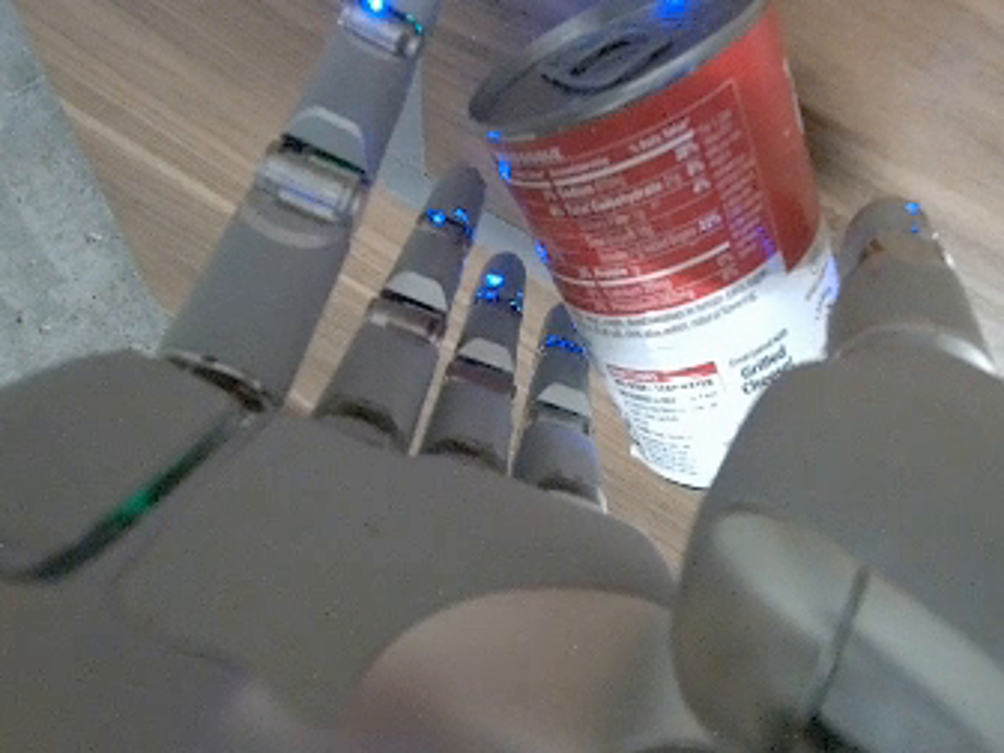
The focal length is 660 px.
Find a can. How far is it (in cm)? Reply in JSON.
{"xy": [643, 124], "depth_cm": 11.9}
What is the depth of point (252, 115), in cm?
28.1
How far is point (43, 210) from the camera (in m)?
0.378
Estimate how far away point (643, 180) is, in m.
0.124
